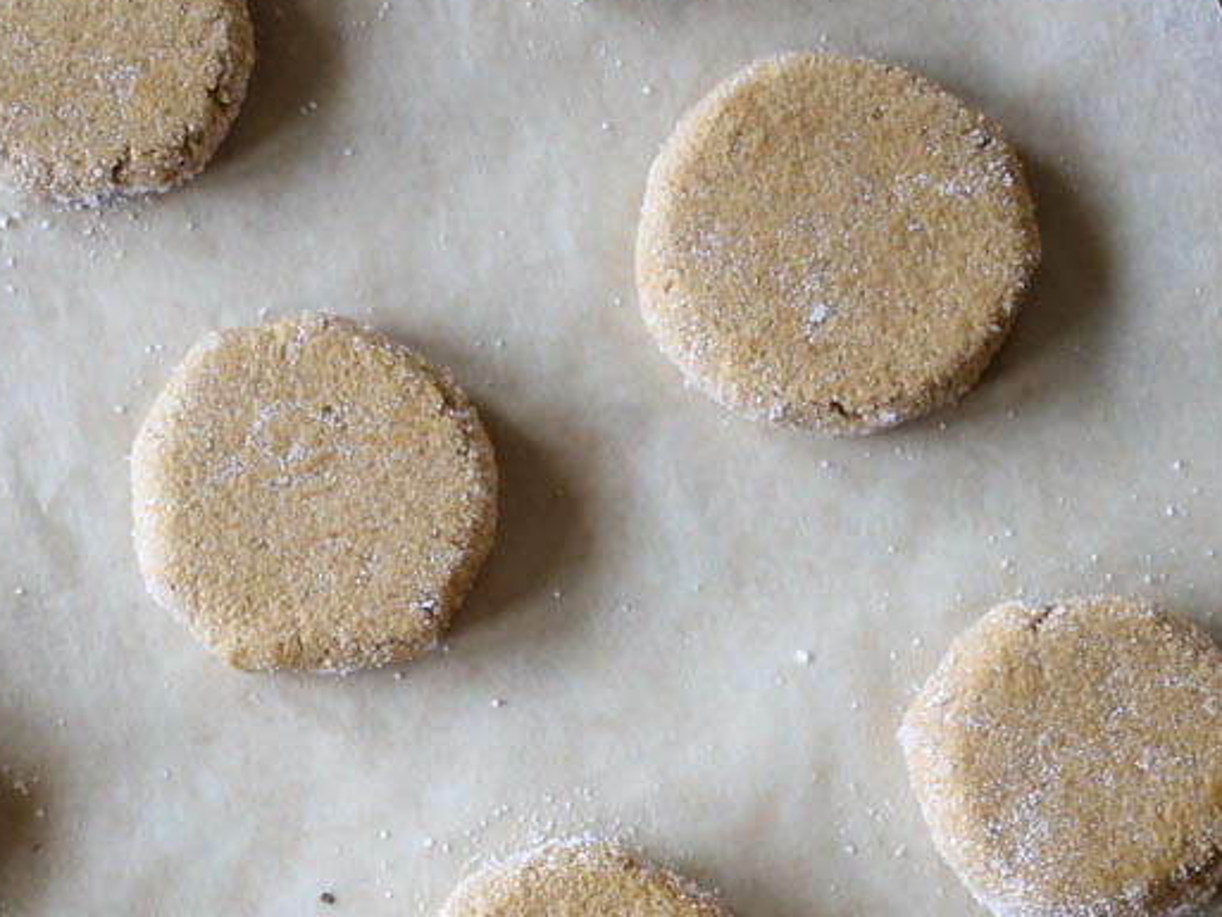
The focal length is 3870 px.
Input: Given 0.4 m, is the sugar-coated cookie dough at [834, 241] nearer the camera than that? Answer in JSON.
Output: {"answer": false}
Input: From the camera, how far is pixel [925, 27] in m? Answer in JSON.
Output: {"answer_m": 0.578}
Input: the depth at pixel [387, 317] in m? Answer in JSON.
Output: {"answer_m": 0.576}
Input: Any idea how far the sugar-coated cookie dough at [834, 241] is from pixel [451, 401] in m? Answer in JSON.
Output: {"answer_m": 0.061}
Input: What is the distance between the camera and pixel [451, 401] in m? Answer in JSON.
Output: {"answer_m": 0.569}
